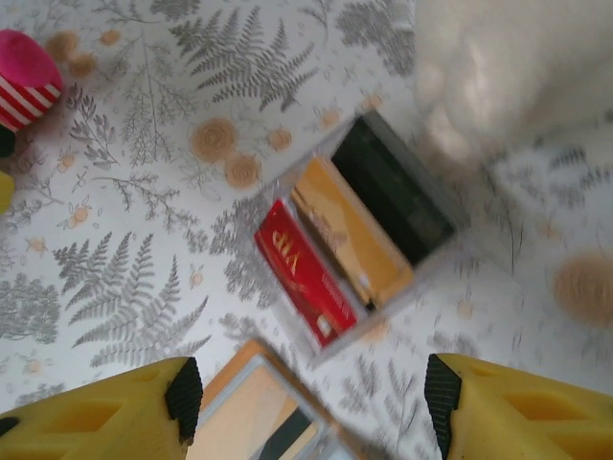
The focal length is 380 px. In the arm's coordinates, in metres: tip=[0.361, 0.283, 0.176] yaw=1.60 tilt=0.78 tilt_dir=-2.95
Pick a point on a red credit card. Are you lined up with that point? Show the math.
Red credit card: pixel (318, 299)
Spot straight below the gripper: (351, 361)
Error right in the picture ≈ -0.016 m
Error up in the picture ≈ 0.036 m
Picture right, in the arm's axes = (cos(yaw), sin(yaw)) = (cos(1.60), sin(1.60)) = (-0.029, 1.000)
Picture up, in the arm's axes = (-sin(yaw), cos(yaw)) = (-1.000, -0.029)
Move = error right · picture right + error up · picture up = -0.016 · (-0.029, 1.000) + 0.036 · (-1.000, -0.029) = (-0.036, -0.017) m
Goal = tip + move = (0.361, 0.283) + (-0.036, -0.017) = (0.325, 0.266) m
Distance to move = √((-0.036)² + (-0.017)²) = 0.040 m
Lined up (within 0.02 m)? 0.040 ≥ 0.02, so no
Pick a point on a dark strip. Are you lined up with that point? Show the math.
Dark strip: pixel (297, 424)
Spot straight below the gripper: (351, 361)
Error right in the picture ≈ -0.035 m
Error up in the picture ≈ -0.036 m
Picture right, in the arm's axes = (cos(yaw), sin(yaw)) = (cos(1.60), sin(1.60)) = (-0.029, 1.000)
Picture up, in the arm's axes = (-sin(yaw), cos(yaw)) = (-1.000, -0.029)
Move = error right · picture right + error up · picture up = -0.035 · (-0.029, 1.000) + (-0.036) · (-1.000, -0.029) = (0.037, -0.034) m
Goal = tip + move = (0.361, 0.283) + (0.037, -0.034) = (0.398, 0.249) m
Distance to move = √(0.037² + (-0.034)²) = 0.050 m
Lined up (within 0.02 m)? 0.050 ≥ 0.02, so no
